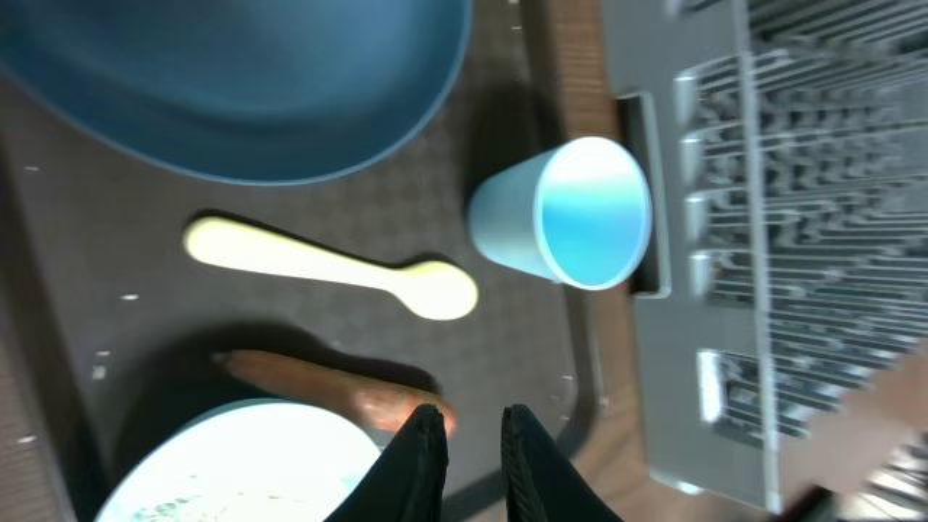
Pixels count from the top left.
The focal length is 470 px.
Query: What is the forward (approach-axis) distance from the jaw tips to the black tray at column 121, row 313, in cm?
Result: That'd be 10.5 centimetres.
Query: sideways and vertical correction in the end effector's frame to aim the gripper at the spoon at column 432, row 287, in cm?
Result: To line the gripper up with the spoon at column 432, row 287 in its own frame, it should move 2.0 centimetres to the left and 6.4 centimetres down.
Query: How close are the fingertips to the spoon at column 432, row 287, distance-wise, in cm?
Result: Close to 18.4 centimetres.
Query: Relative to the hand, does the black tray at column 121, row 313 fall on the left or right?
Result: Left, judging by the image.
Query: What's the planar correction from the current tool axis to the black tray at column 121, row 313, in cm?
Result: The gripper should go 15.4 centimetres to the left and 4.0 centimetres down.
